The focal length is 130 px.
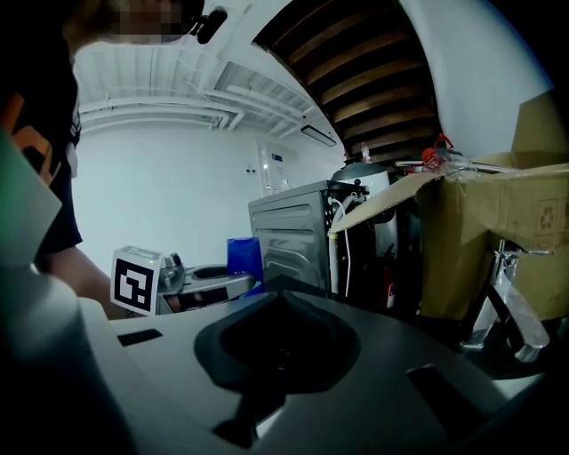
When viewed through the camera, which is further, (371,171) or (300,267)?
(371,171)

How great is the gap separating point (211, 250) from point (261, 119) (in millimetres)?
2360

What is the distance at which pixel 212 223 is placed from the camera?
1743 millimetres

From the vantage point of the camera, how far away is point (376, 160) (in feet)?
5.270

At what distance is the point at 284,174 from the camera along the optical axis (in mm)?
2444

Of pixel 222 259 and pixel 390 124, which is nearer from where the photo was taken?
pixel 390 124

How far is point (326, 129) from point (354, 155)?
1.544 metres

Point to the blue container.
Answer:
[244,257]

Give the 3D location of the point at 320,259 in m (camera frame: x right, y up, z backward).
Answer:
(0.130, -0.121, -0.460)

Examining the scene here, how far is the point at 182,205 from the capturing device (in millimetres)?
1488

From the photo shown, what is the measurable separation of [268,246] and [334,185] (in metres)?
0.435

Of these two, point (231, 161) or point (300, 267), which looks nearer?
point (300, 267)

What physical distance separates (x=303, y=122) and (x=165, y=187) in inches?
97.10

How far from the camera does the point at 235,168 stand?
1936 millimetres

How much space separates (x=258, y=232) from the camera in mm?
746

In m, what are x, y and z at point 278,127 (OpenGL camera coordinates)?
(-0.092, 1.762, -2.111)

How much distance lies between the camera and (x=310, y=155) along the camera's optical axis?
2.959 m

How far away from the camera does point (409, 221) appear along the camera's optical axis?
2.847ft
